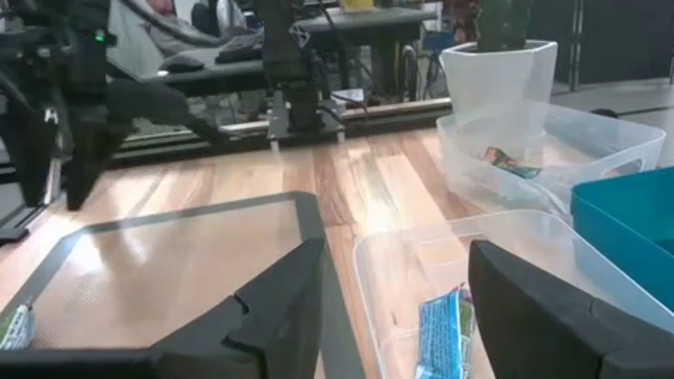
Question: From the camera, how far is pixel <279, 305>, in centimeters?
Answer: ~7.3 centimeters

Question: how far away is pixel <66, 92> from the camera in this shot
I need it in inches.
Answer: ~13.6 inches

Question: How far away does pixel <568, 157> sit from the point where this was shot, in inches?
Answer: ~21.1 inches

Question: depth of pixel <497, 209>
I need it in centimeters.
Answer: ~47.7 centimeters

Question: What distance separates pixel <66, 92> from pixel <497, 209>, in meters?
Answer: ~0.403 meters

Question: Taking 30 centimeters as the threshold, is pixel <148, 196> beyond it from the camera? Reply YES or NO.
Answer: YES

